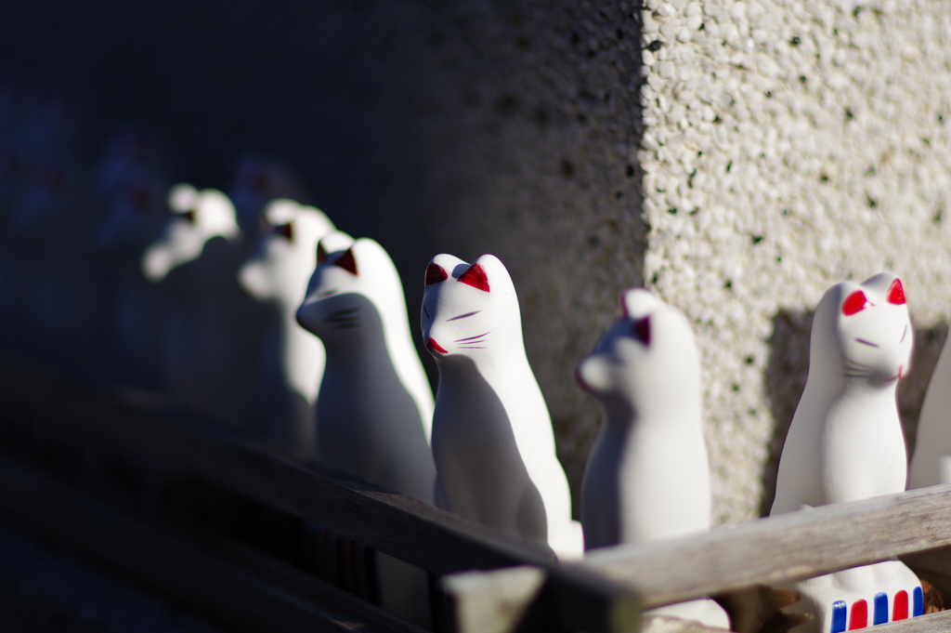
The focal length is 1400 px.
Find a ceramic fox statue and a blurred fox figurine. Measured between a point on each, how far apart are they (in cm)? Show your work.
Ceramic fox statue: pixel (371, 389), depth ≈ 57.9 cm
Blurred fox figurine: pixel (647, 437), depth ≈ 49.7 cm
Offset across the image ≈ 10.5 cm
Depth offset = 57.9 - 49.7 = 8.2 cm
Distance = √(offset across the image² + depth offset²) = √(10.5² + 8.2²) = 13.3 cm
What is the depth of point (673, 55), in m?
0.567
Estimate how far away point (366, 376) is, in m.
0.580
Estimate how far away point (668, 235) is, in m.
0.578
